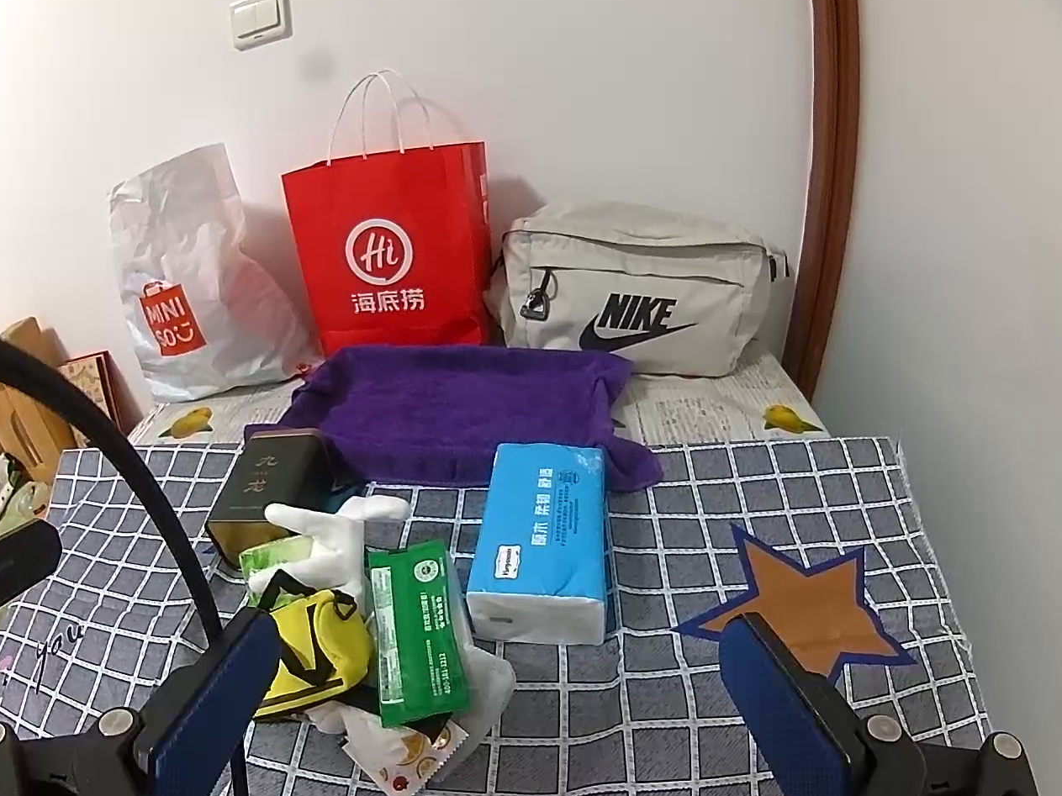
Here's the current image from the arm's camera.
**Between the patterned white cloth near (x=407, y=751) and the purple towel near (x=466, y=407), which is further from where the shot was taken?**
The purple towel.

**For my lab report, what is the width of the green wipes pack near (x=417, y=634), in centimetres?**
5.9 centimetres.

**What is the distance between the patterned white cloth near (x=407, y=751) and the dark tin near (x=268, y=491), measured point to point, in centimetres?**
23.5 centimetres.

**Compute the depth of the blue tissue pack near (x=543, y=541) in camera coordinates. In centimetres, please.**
33.8 centimetres.

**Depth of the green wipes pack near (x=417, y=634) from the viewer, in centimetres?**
31.2 centimetres.

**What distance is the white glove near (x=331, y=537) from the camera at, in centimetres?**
35.0 centimetres.

